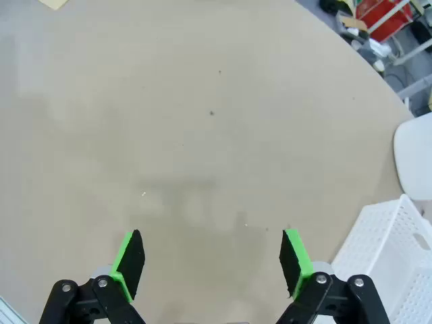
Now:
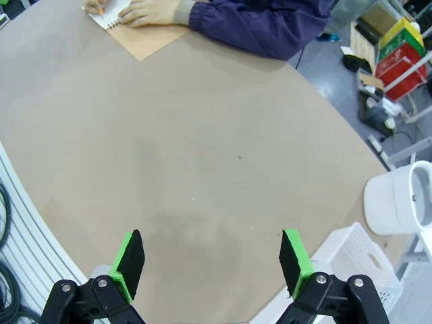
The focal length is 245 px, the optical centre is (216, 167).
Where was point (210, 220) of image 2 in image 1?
[178, 223]
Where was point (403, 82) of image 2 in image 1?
[387, 22]
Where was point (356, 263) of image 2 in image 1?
[394, 244]
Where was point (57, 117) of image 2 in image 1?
out of view
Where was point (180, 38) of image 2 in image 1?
out of view
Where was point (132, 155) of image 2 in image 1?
[47, 140]
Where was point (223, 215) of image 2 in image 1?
[198, 212]
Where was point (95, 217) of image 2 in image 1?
[16, 242]
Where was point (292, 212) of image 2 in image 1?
[306, 188]
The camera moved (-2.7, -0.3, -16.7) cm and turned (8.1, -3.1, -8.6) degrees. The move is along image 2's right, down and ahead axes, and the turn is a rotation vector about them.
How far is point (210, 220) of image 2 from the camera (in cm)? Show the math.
Same point in image 1: (178, 223)
Lens distortion: small
Without the rotation = (178, 223) rotated by (-8.1, 3.1, 8.6) degrees = (179, 255)
Disparity in y = 255 - 220 = 35 px
Pixels from centre = 255 - 167 = 88 px
Depth = (focal length × move down - pixels from centre × move ahead) / disparity = (245 × (-0.3) - 88 × (-16.7)) / 35 = (-73.5 - (-1469.6)) / 35 = 1396.1 / 35 = 39.9 cm
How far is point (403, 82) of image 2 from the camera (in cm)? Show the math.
Same point in image 1: (387, 22)
Lens distortion: too large to triangulate
Depth by eye ≈ 152.1 cm
